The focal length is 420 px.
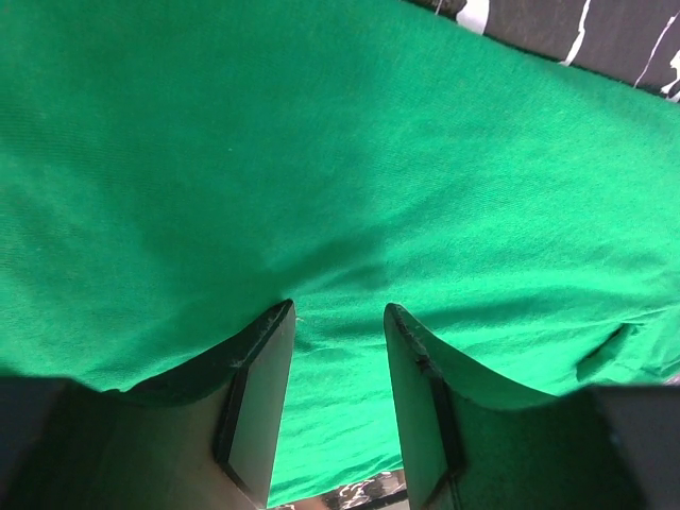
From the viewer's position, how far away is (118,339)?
0.13 metres

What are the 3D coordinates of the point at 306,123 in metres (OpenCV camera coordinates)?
(-0.009, -0.035, 0.106)

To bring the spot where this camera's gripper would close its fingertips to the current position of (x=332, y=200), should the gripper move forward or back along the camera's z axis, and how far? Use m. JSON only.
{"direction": "back", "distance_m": 0.024}

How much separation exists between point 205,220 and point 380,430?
20.7 cm

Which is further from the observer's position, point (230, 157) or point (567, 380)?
point (567, 380)

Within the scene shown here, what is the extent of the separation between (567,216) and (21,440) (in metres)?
0.18

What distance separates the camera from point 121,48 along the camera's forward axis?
0.264 ft

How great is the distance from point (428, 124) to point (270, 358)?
8.0 cm

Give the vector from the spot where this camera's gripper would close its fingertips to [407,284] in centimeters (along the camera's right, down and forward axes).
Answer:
(2.8, -0.9, 1.5)

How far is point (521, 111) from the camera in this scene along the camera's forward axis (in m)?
0.12

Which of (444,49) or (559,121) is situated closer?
(444,49)

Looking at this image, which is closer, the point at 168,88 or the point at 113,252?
the point at 168,88

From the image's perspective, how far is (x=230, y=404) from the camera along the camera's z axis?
0.08 meters

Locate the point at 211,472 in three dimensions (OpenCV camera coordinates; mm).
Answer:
(-22, 36, 70)

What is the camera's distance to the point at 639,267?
21.9 centimetres

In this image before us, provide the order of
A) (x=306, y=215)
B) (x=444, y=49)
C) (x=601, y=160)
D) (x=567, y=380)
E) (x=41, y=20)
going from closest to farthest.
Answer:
(x=41, y=20)
(x=444, y=49)
(x=306, y=215)
(x=601, y=160)
(x=567, y=380)

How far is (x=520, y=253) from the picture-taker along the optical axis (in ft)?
0.57

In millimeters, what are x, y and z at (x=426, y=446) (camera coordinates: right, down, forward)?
(18, 40, 87)

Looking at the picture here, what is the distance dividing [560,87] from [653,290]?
0.19m

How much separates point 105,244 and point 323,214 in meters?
0.06

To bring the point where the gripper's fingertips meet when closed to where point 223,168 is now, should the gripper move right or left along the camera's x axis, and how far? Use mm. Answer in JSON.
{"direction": "left", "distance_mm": 28}

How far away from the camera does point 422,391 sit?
92 millimetres

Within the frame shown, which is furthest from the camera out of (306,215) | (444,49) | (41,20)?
(306,215)

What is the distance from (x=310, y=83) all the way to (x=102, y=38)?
0.04 metres

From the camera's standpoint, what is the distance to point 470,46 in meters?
0.10

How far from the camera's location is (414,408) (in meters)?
0.10

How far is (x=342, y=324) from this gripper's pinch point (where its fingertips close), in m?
0.02
